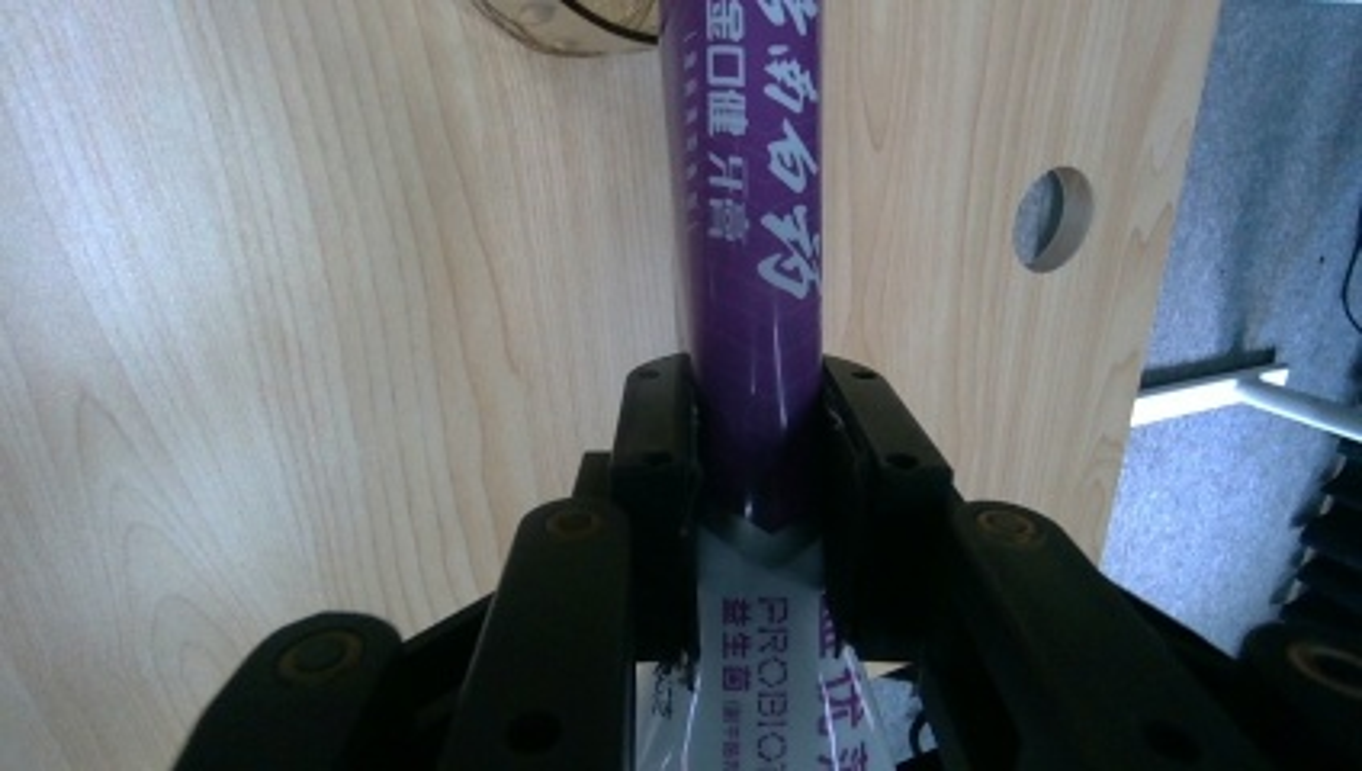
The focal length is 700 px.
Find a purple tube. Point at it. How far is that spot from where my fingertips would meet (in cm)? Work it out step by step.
Where the fingertips would meet: pixel (735, 425), depth ≈ 11.2 cm
Purple tube: pixel (740, 43), depth ≈ 7.8 cm
Ahead = object depth - fingertip depth = 7.8 - 11.2 = -3.4 cm
Right of the fingertips ≈ -0.2 cm
Down from the fingertips ≈ -4.5 cm
Distance = √(ahead² + right² + down²) = √((-3.4)² + (-0.2)² + (-4.5)²) = 5.6 cm
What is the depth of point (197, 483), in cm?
23.2
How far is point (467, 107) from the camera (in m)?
0.223
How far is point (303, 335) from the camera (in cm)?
22.8
